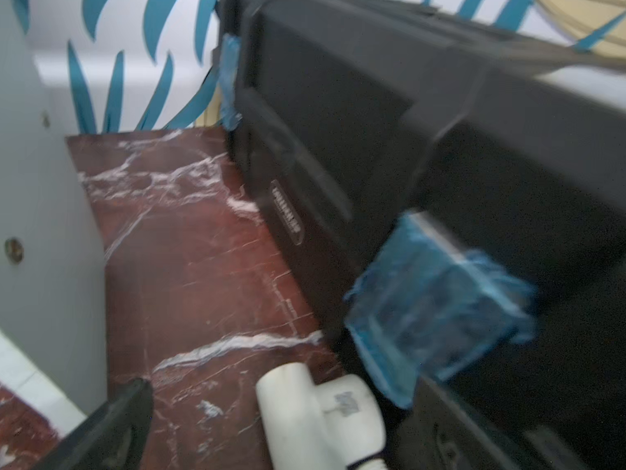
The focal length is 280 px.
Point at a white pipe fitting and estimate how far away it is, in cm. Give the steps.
Position in the image: (316, 420)
Edge pixels: (265, 431), (383, 417)
Span in pixels = √((383 − 265)² + (431 − 417)²) = 119 px
Real span ≈ 6.4 cm
Distance from the camera = focal length × real span ÷ span in pixels = 280 × 6.4 ÷ 119 = 15.1 cm
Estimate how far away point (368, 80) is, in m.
0.119
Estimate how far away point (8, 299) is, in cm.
8.9
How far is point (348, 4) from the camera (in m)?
0.157
